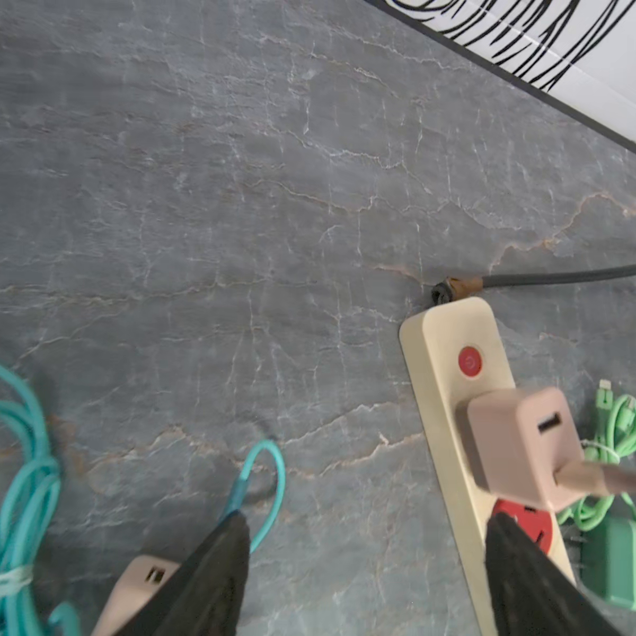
<question>The beige power strip at (459,367) — left of the gripper or not?</question>
<answer>No.</answer>
